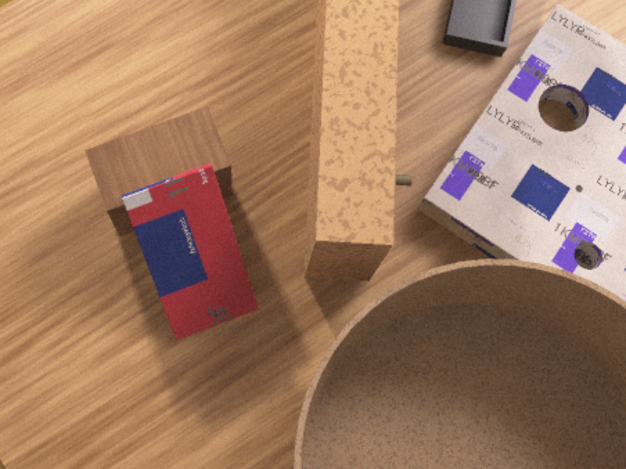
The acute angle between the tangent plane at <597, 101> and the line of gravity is 90 deg.
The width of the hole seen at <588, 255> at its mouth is 17 mm.
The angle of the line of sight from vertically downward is 13 deg.
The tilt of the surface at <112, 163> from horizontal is 0 deg.
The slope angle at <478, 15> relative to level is 0 deg.
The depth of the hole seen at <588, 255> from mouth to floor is 19 mm.
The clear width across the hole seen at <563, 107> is 32 mm.
